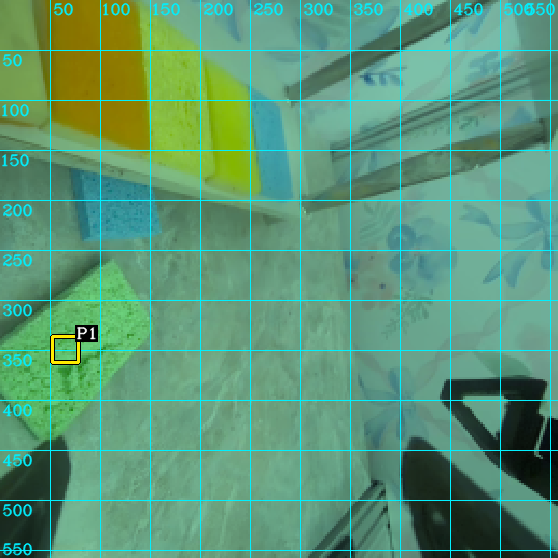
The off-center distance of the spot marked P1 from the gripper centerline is five inches to the left.
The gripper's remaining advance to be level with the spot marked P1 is five inches.
